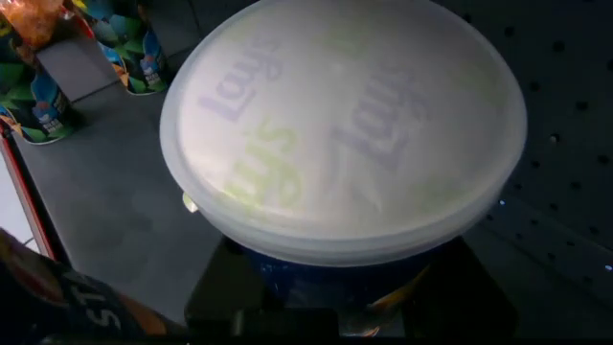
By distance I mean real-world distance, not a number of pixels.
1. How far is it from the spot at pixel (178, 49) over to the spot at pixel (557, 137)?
Somewhere around 475mm.
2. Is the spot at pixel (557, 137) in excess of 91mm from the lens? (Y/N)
Y
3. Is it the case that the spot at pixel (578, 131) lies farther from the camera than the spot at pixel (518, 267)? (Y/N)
N
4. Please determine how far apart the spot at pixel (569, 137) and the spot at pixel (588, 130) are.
The distance is about 10mm.
